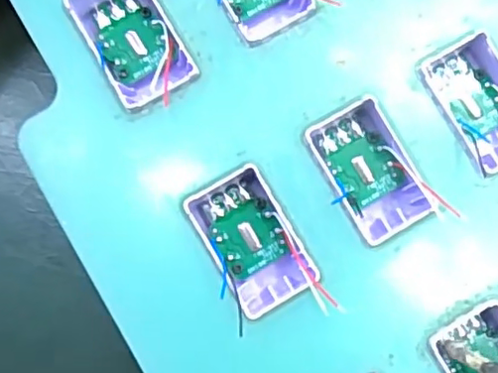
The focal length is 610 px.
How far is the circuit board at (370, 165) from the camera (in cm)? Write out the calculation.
Opposite edges: (336, 122), (384, 196)
Actual size ≈ 2.1 cm
Size in pixels = √((384 - 336)² + (196 - 122)²) = 88 px
Depth = focal length × actual size / size in pixels = 610 × 2.1 / 88 = 14.6 cm
